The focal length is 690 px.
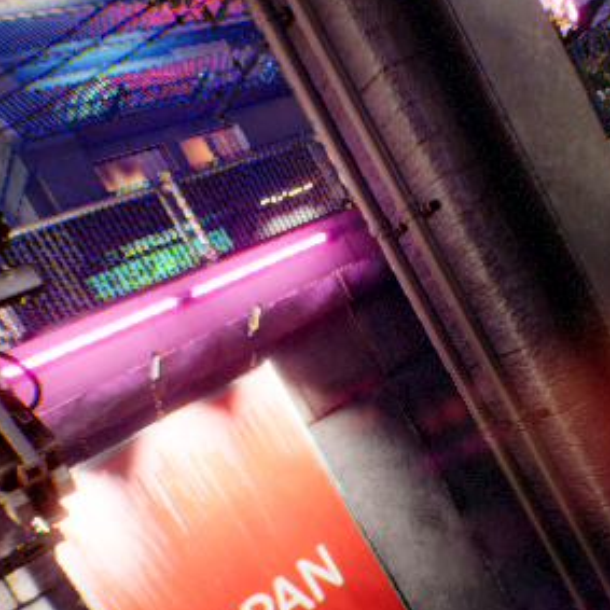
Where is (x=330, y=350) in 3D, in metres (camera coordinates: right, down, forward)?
(0.35, 0.60, 8.65)

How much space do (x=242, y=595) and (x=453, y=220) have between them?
14.4ft

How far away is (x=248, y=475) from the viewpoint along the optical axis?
6.96 m

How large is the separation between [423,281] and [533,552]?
4344 millimetres

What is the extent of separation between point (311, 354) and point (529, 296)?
2.72 meters

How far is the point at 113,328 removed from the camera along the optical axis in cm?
770

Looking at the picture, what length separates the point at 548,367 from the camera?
7.19m

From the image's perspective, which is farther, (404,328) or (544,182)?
(404,328)

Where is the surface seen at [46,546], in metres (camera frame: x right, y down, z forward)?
(-1.30, 1.25, 3.56)

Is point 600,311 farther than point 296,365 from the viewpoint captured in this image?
No

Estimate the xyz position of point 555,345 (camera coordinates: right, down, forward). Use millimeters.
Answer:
(2732, 452, 7249)

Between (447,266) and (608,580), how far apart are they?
3948 mm

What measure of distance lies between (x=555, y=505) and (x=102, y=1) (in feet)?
81.9

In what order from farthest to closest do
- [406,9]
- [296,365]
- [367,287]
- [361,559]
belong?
[367,287], [296,365], [406,9], [361,559]

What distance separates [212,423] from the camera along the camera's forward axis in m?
6.99

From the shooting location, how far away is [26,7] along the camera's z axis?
25.4 m

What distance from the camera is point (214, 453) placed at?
689cm

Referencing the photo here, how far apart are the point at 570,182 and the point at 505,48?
1561 mm

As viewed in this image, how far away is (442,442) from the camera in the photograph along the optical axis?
9.02m

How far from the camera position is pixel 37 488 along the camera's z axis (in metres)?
2.26

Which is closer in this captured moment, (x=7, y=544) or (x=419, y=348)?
(x=7, y=544)

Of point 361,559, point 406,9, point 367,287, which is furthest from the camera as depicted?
point 367,287

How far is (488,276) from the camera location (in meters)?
7.30
